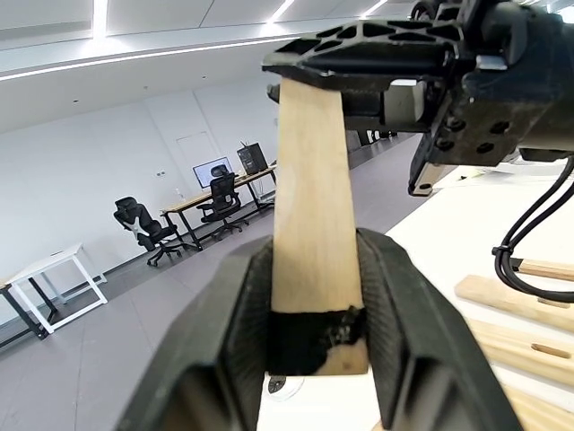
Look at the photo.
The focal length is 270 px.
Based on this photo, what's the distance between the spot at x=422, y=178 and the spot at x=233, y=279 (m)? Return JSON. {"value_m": 0.131}
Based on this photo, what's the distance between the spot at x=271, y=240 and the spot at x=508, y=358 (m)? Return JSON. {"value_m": 0.340}
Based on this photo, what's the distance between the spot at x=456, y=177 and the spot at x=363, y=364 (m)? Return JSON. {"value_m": 0.931}
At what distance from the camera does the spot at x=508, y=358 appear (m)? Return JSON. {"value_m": 0.294}
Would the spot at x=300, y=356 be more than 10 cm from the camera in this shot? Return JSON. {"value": false}
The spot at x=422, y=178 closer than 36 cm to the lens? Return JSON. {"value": true}
